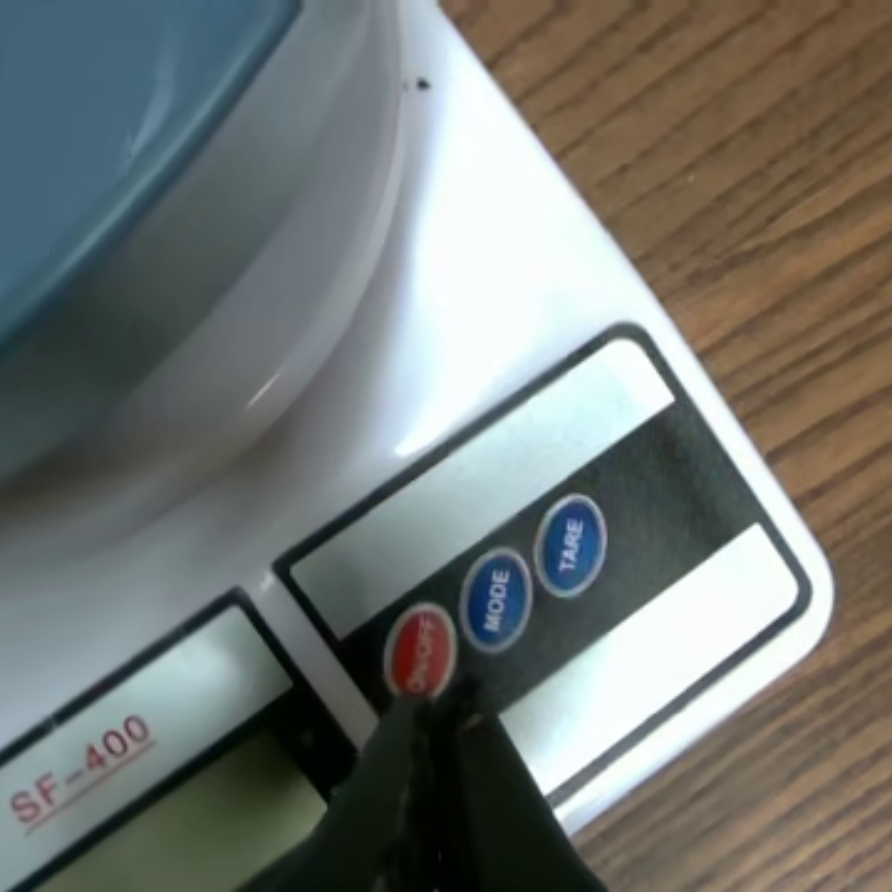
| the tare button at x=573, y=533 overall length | 15 mm |
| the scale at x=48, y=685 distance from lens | 117 mm |
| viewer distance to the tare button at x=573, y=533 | 125 mm |
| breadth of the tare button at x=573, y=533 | 11 mm |
